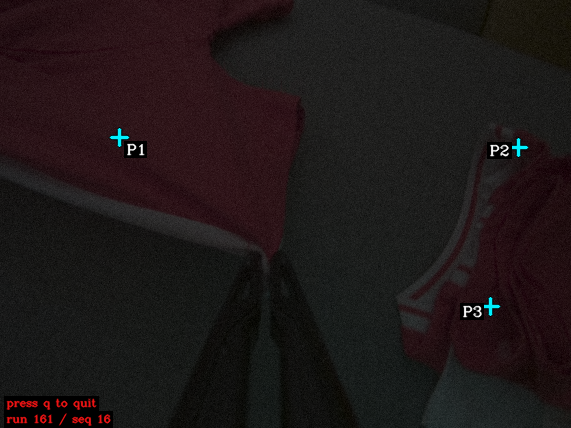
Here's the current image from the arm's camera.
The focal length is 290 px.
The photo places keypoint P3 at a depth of 5.9 inches.
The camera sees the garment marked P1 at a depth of 6.6 inches.
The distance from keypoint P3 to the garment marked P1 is 8.7 inches.
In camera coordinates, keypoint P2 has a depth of 6.9 inches.
